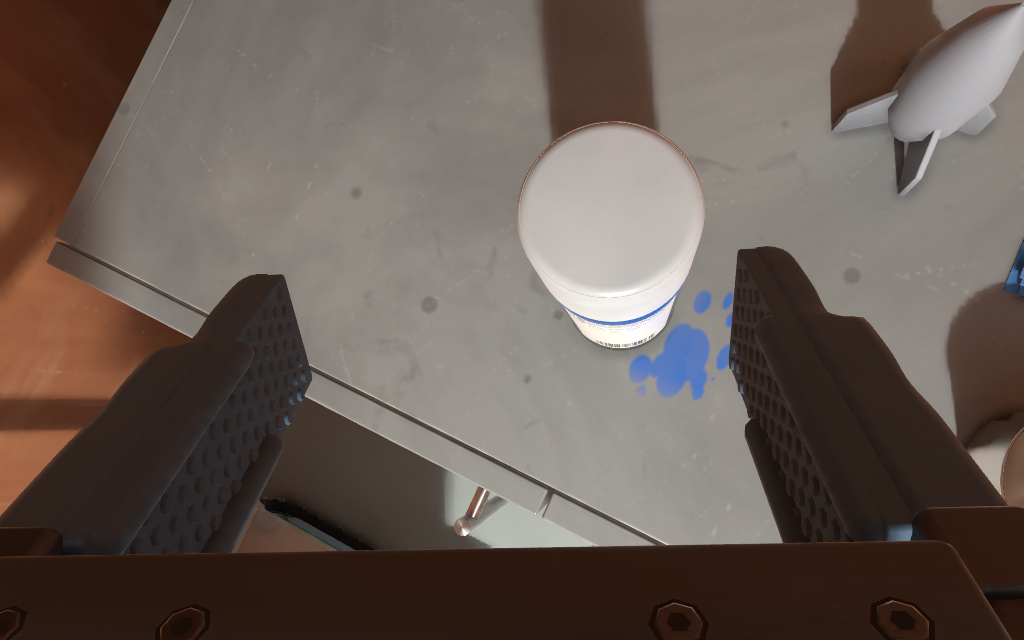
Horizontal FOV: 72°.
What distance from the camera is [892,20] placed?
42.3 centimetres

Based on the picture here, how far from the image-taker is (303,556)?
0.223 ft

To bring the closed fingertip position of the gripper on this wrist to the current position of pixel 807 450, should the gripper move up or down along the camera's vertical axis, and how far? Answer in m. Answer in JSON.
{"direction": "down", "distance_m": 0.020}

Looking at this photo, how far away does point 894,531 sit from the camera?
7.8cm

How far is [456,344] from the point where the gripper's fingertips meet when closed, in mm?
293

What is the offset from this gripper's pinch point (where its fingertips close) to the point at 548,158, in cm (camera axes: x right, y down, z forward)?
(1.3, -5.5, 8.8)

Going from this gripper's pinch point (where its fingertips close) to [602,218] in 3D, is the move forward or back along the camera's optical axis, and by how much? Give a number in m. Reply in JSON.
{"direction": "forward", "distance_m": 0.082}

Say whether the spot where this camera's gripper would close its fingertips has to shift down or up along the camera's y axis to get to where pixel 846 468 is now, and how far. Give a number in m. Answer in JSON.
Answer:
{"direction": "down", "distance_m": 0.019}

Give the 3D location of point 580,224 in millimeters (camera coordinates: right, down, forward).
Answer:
(23, -32, 237)

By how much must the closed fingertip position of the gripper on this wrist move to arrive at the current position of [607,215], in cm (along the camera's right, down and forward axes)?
(3.3, -3.5, 8.2)

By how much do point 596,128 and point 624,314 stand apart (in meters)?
0.069

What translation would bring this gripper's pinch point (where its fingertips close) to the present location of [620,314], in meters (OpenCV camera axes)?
(0.041, -0.002, 0.109)

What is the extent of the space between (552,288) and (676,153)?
6.3 cm

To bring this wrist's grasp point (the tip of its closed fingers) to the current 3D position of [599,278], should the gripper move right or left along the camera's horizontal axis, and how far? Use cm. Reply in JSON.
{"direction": "right", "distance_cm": 3.0}

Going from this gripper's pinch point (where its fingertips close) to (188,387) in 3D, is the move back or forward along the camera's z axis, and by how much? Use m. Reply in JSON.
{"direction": "back", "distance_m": 0.039}

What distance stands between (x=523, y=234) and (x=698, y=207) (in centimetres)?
5.9

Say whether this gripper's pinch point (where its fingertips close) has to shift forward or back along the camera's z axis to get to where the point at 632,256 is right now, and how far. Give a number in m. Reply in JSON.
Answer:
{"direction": "forward", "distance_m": 0.079}

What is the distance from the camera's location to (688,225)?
0.756 feet

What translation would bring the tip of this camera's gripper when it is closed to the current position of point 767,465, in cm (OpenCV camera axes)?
(4.4, 2.5, -3.4)

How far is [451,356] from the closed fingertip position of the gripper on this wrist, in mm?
294
